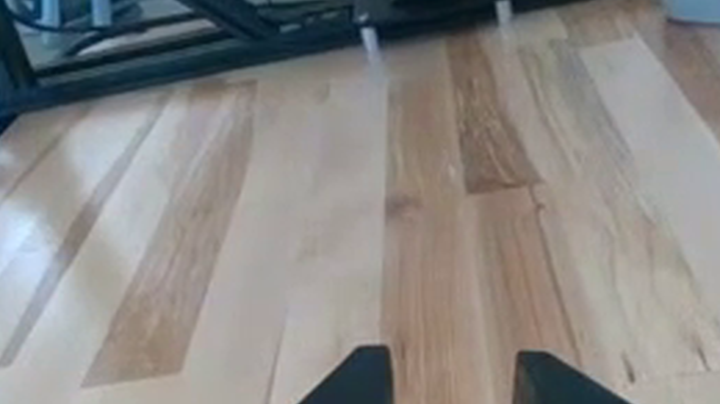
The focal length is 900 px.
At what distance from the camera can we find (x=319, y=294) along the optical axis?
16.45 inches

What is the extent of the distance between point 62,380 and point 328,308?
0.403ft

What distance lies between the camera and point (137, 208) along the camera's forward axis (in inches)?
21.57

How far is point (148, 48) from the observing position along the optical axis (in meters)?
0.789

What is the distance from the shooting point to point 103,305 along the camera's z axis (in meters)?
0.453

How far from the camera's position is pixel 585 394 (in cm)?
9.1

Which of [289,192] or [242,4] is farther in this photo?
[242,4]

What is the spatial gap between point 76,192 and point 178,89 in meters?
0.172

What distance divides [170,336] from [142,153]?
0.241 m

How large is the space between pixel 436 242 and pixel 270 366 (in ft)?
0.356

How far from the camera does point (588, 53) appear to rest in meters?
0.610

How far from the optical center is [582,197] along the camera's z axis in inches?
17.46

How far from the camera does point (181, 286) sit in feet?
1.487

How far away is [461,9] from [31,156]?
0.343 meters

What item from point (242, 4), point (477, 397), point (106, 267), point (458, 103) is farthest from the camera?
point (242, 4)

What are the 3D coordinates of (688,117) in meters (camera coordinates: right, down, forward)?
(0.180, -0.046, 0.495)

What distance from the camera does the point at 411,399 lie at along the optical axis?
13.40 inches

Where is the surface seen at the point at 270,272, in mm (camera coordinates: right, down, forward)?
(-44, 35, 445)

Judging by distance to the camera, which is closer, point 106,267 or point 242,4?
point 106,267

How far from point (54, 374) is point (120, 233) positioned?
129 mm

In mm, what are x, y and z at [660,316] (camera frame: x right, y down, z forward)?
(117, 45, 350)

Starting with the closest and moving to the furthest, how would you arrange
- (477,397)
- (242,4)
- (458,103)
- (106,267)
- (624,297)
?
(477,397) < (624,297) < (106,267) < (458,103) < (242,4)

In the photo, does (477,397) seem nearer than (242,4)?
Yes
